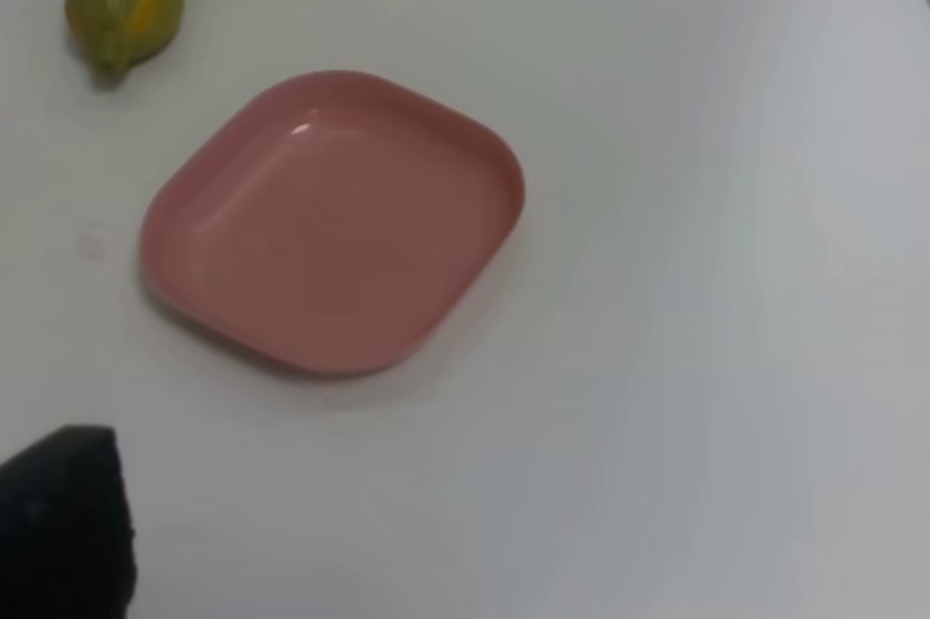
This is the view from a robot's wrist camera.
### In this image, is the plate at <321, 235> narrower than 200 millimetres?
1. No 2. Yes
2. Yes

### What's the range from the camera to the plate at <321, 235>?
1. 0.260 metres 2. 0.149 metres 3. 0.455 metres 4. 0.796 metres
3. 0.455 metres

